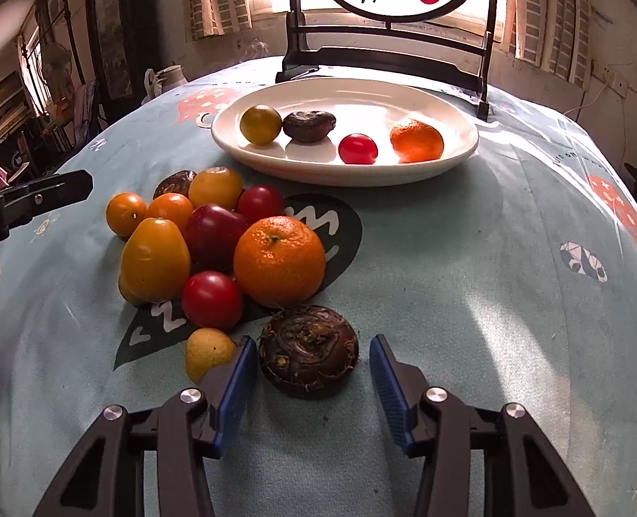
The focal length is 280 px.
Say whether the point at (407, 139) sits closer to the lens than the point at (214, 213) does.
No.
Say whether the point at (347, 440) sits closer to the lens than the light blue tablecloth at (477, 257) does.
Yes.
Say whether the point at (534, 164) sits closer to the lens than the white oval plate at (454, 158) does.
No.
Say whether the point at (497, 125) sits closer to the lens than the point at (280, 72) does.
Yes.
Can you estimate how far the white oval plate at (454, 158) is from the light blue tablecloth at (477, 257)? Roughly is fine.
~0.07 m.
